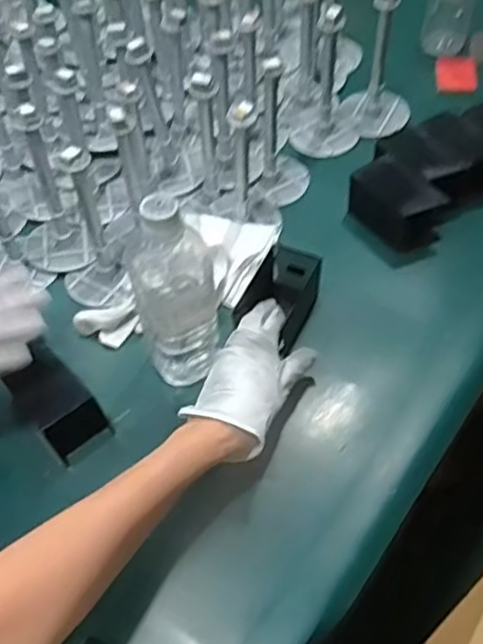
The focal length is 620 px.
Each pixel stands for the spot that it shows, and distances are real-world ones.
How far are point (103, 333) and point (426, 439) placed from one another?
0.347 m

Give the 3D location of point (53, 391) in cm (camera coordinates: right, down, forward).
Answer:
(-18.0, 6.8, 59.3)

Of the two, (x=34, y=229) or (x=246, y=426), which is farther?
(x=34, y=229)

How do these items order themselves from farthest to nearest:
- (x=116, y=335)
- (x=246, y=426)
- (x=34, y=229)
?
(x=34, y=229)
(x=116, y=335)
(x=246, y=426)

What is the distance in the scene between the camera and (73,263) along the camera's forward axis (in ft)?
2.391

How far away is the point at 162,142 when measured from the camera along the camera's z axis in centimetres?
80.1

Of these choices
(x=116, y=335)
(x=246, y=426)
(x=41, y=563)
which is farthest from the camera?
(x=116, y=335)

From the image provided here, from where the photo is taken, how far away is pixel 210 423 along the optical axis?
0.496 metres

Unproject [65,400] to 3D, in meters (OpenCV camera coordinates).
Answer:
(-0.168, 0.077, 0.587)

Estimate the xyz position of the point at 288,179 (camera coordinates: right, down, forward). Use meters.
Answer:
(0.060, -0.175, 0.814)

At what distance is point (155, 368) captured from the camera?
0.621 m

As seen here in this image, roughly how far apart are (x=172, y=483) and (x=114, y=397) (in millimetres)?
202

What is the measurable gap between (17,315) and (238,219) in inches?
11.78

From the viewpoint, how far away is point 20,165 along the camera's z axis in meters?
0.829

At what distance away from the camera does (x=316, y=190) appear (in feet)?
2.659

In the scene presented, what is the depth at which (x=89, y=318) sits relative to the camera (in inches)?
25.77

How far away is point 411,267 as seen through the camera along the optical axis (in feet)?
2.332

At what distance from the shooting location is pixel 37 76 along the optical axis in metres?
0.778

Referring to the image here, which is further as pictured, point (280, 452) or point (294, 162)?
point (294, 162)

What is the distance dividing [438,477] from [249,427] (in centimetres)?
68.8

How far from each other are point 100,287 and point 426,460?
39.5 centimetres

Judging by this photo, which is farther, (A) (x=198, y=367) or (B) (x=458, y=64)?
(B) (x=458, y=64)

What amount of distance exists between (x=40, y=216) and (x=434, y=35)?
2.104 ft
